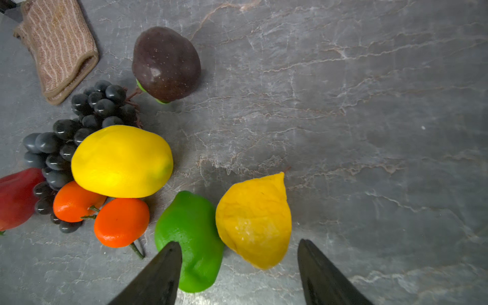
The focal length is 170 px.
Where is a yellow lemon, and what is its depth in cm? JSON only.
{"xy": [122, 158], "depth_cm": 13.1}
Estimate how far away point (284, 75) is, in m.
0.161
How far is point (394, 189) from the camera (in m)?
0.122
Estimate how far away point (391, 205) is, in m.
0.121
